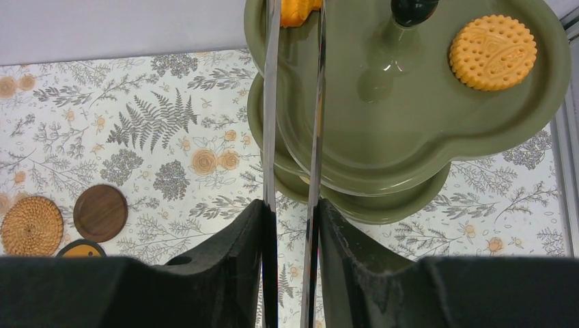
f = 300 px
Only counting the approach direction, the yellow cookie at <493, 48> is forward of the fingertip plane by 8.8 centimeters.
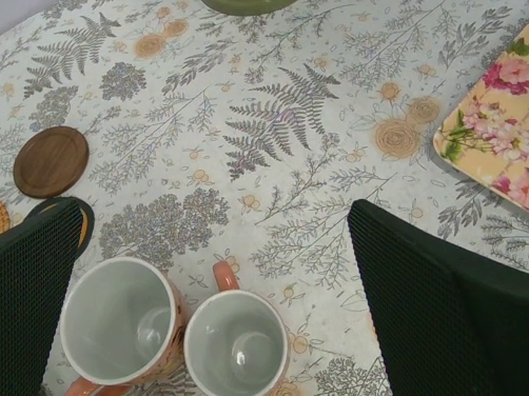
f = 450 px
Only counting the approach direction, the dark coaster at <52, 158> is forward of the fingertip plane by 23.2 centimeters.
